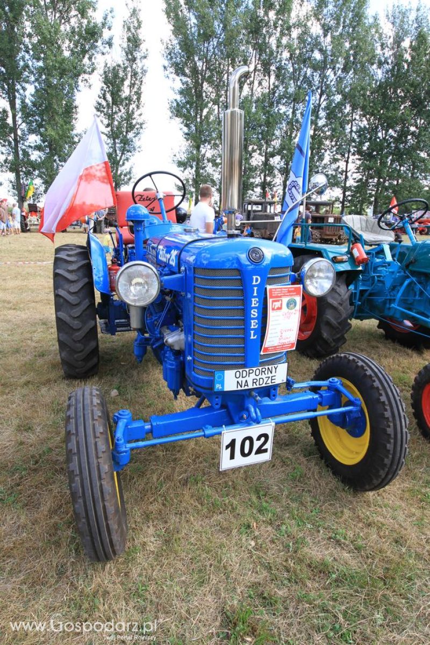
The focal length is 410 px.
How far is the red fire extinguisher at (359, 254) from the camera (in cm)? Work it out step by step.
Endpoints: (353, 243), (363, 264)
True size ~ 21.3 cm
Apparent size = sqrt((363 - 353)**2 + (264 - 243)**2) = 23 px
Depth = focal length * true size / apparent size = 410 * 21.3 / 23 = 379.7 cm
